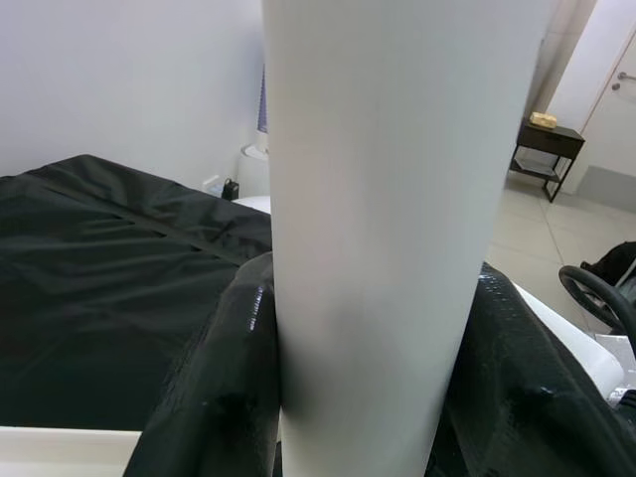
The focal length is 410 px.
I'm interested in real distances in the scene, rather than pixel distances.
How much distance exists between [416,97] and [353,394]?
45mm

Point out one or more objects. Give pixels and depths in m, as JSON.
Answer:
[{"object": "leg", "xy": [378, 219], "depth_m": 0.054}]

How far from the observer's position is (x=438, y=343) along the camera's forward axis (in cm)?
6.2

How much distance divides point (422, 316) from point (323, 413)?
0.084ft

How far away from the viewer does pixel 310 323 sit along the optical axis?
6.1 centimetres

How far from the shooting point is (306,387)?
68mm

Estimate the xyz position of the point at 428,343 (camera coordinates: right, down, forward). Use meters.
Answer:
(0.016, 0.016, 0.061)

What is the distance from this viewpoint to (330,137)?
2.08 inches

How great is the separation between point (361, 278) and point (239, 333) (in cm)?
2.1

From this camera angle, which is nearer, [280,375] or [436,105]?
[436,105]

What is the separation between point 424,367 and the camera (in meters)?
0.064

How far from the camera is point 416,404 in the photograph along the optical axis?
0.068m

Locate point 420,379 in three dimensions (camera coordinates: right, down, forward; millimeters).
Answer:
(16, 23, 65)

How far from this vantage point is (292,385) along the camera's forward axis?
0.071m

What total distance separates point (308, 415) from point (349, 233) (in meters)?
0.037

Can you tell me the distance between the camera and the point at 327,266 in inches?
2.24
